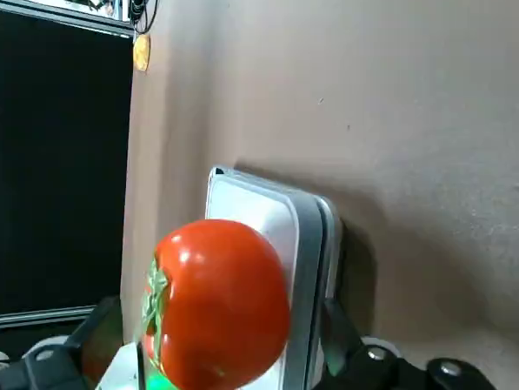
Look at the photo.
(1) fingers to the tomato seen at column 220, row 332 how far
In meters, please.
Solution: 0.021
